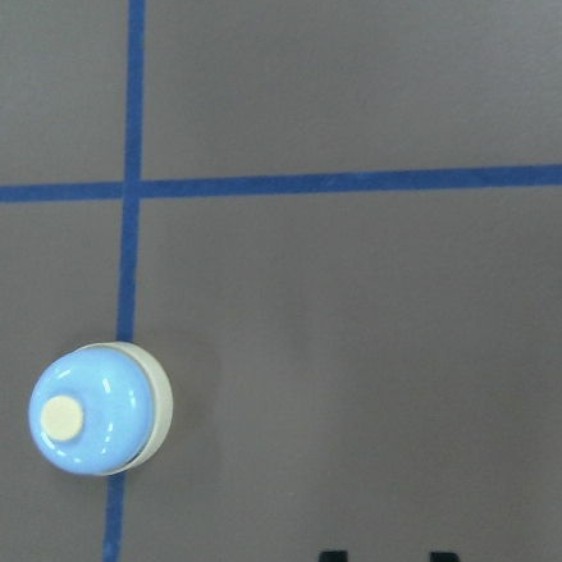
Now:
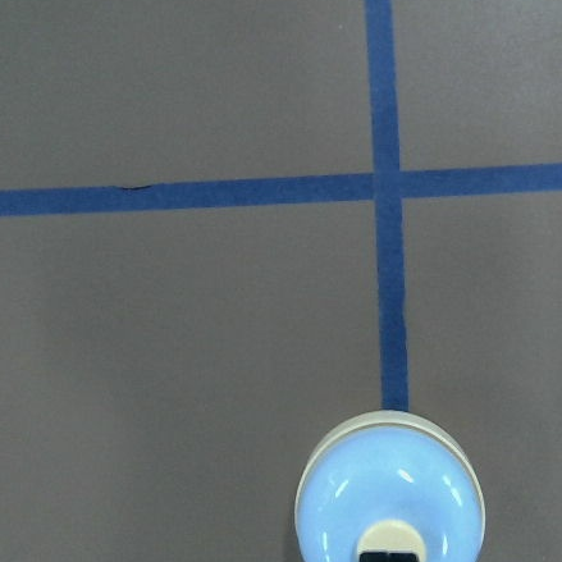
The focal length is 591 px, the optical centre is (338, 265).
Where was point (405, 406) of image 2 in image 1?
[130, 338]
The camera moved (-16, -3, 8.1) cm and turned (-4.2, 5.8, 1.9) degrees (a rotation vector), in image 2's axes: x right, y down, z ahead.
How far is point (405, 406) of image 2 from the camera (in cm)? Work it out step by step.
Match in image 1: (130, 338)
Lens distortion: small
With the camera's turn undone = (130, 338) rotated by (4.2, -5.8, -1.9) degrees = (64, 305)
Shift in x = 64 - 405 = -341 px
Pixels from centre = 64 - 338 = -274 px
Depth = (focal length * move right - pixels from centre * move ahead) / shift = (591 * (-16) - (-274) * 8.1) / (-341) = (-9456 - (-2219.4)) / (-341) = -7236.6 / (-341) = 21.2 cm
